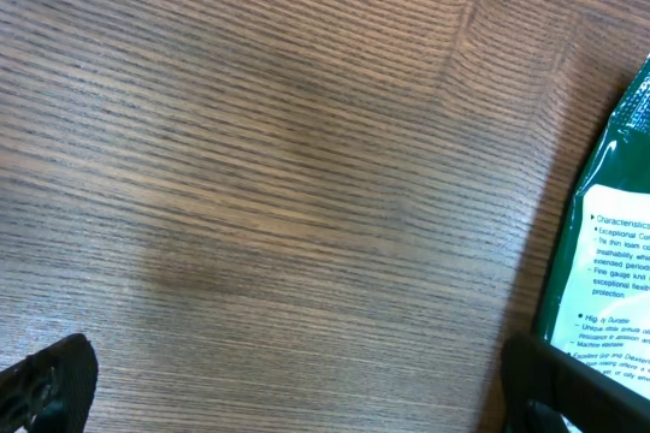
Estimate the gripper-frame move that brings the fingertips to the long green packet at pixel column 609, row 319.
11.4 cm to the right / 2.3 cm down / 4.0 cm forward.
